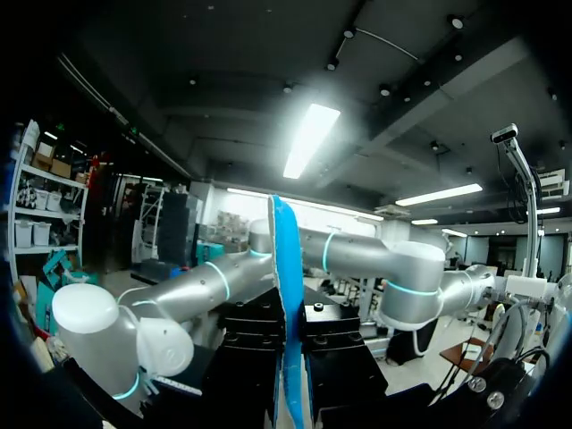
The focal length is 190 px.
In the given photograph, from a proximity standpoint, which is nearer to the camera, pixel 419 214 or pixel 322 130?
pixel 322 130

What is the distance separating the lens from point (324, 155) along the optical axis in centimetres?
336.7

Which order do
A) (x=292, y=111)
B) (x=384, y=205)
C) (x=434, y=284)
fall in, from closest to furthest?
(x=434, y=284), (x=292, y=111), (x=384, y=205)

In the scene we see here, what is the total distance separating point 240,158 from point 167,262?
309.8 cm

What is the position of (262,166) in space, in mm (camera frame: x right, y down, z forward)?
(-700, -1268, 4341)

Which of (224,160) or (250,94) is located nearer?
(250,94)

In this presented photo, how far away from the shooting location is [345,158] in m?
2.960

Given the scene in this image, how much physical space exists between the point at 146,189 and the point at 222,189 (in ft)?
7.092

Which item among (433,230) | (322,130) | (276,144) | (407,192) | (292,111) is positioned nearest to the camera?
(322,130)

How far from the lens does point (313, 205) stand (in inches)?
198.05

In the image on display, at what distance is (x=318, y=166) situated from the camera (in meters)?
3.815

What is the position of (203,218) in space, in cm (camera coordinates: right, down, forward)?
(-235.5, -3.9, 465.0)

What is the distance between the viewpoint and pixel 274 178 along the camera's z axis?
15.406 ft

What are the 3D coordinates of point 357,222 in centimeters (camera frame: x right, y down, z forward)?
(186.4, 8.5, 510.5)

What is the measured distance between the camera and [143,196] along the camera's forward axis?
315.9 cm

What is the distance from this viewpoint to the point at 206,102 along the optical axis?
2.288 meters

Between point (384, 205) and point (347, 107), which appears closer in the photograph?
point (347, 107)

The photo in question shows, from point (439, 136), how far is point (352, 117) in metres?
1.420

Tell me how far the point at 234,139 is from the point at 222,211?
2.202m

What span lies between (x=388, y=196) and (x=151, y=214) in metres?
5.716

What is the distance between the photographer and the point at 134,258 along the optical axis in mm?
2806

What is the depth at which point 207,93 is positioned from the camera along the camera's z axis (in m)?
2.101

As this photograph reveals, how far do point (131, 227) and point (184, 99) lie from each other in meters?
2.788
